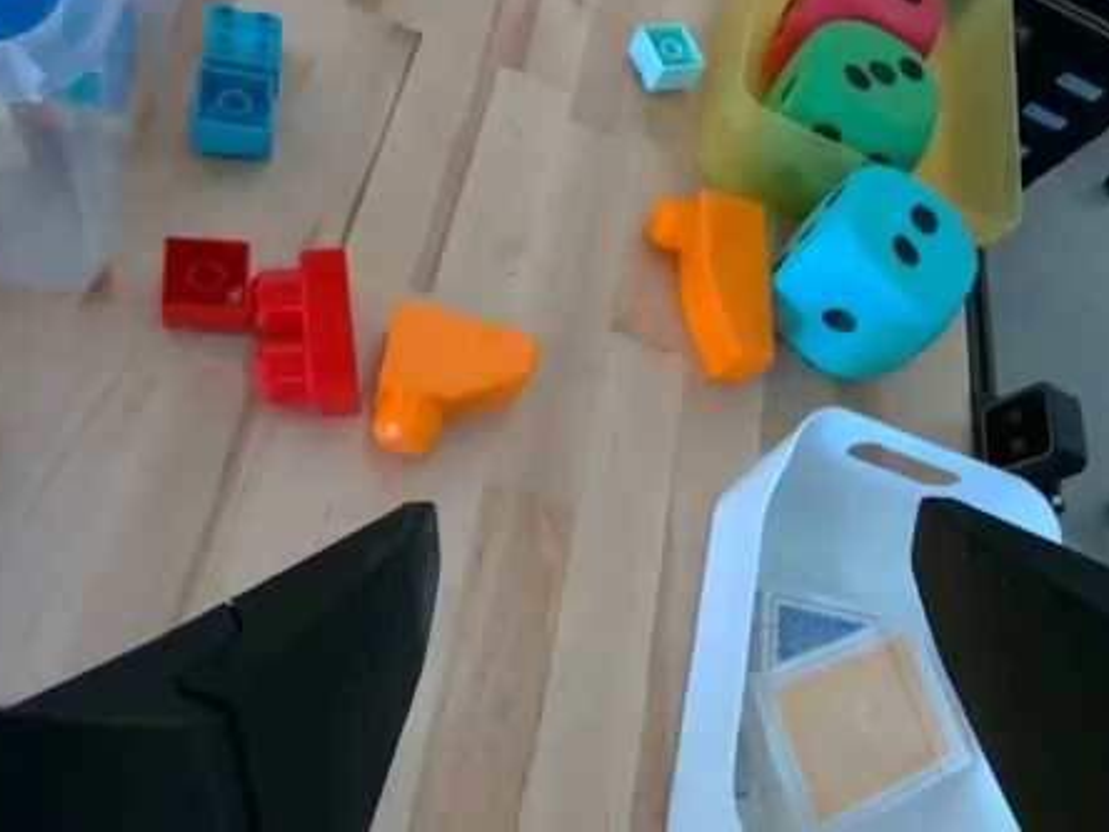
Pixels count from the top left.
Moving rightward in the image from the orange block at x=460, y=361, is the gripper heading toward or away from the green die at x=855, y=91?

toward

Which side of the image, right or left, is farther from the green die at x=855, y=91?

left

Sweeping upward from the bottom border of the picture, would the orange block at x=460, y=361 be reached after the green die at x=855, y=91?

no

